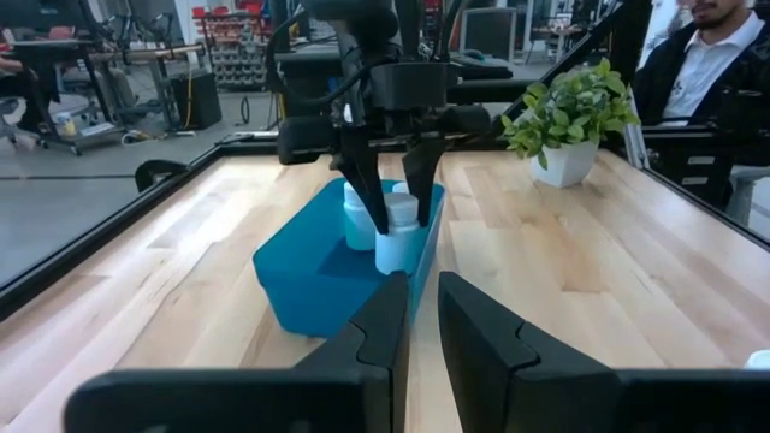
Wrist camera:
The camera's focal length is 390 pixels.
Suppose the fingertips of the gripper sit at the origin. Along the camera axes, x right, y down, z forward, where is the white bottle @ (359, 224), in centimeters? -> (-4.0, -1.5, 29.0)
